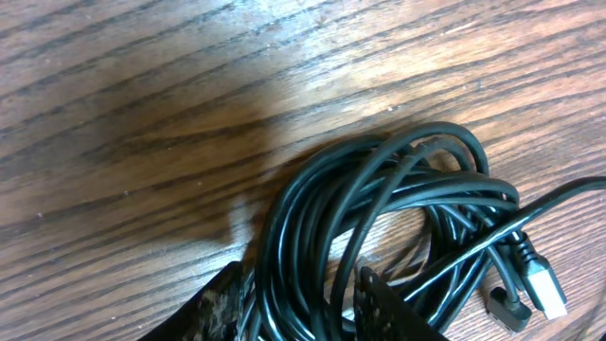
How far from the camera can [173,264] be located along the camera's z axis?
0.345 feet

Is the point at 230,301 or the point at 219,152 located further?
the point at 219,152

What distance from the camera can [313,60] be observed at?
0.10m

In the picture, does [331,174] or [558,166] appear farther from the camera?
[558,166]

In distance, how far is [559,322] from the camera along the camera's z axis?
6.70 inches

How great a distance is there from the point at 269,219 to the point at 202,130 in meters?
0.04

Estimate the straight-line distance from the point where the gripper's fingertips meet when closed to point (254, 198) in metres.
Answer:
0.03

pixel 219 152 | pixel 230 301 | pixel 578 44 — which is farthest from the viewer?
pixel 578 44

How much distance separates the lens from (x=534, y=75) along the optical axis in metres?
0.12

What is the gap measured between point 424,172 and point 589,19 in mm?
93

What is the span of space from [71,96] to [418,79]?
0.355ft

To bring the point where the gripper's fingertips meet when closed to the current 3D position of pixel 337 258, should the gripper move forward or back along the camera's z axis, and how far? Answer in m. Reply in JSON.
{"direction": "forward", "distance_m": 0.024}

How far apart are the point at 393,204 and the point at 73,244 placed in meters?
0.10

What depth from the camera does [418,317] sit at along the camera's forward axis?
63mm

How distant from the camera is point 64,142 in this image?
8.7cm

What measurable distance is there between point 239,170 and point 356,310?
0.06 meters

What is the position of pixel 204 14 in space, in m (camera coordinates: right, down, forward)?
(-0.028, -0.044, 0.087)

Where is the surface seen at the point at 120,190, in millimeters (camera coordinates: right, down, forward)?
(-56, 6, 94)

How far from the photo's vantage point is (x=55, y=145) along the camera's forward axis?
87 mm

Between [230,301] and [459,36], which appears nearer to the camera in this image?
[230,301]

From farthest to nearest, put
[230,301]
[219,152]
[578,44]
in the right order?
[578,44]
[219,152]
[230,301]

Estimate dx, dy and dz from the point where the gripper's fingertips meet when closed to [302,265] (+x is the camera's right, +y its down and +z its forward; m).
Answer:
(0.001, -0.003, 0.005)

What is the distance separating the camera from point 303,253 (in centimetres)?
10.0

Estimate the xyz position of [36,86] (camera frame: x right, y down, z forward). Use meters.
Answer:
(-0.072, -0.023, 0.082)

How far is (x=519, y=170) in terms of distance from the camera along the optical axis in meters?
0.13

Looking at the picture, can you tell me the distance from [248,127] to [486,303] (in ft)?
0.47

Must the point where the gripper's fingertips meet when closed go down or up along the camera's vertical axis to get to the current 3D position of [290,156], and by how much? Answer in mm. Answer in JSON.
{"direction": "up", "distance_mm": 39}
